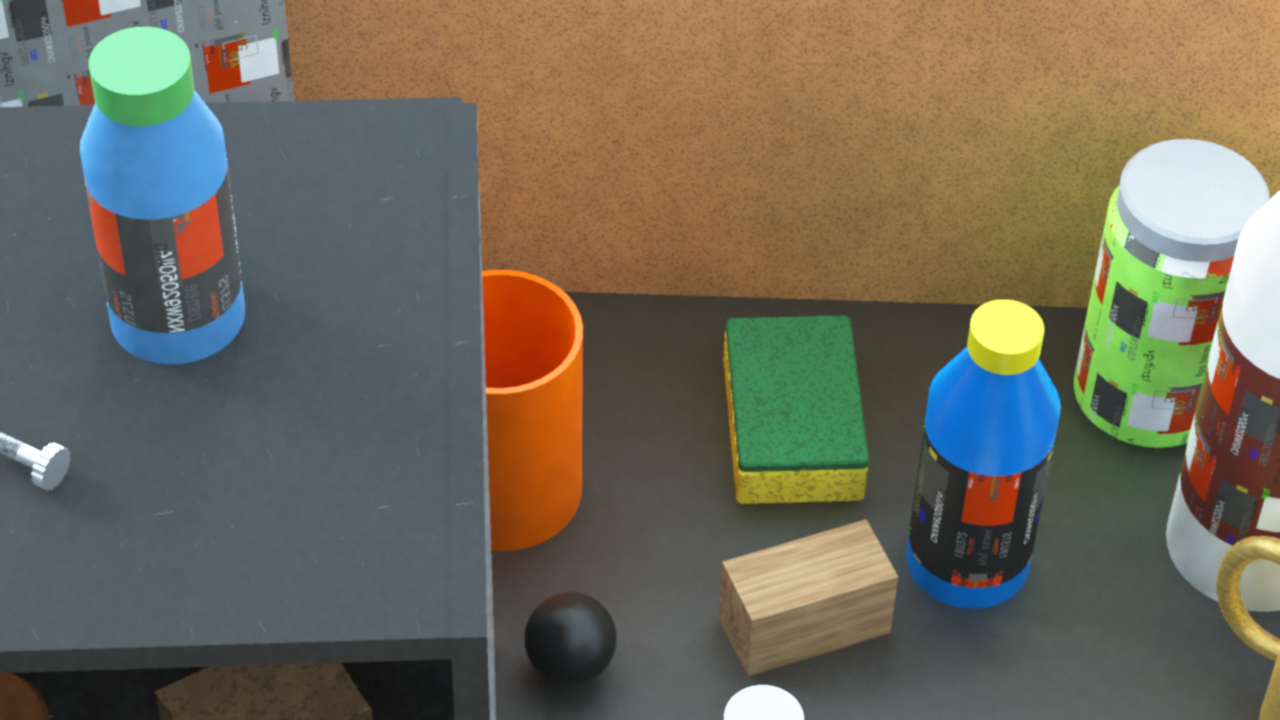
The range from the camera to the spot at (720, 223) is 1.35 m.
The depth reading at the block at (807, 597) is 1.22 m.
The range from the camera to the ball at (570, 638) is 1.21 m.
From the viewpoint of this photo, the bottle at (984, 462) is 1.19 m away.
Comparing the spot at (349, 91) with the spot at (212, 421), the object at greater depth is the spot at (349, 91).
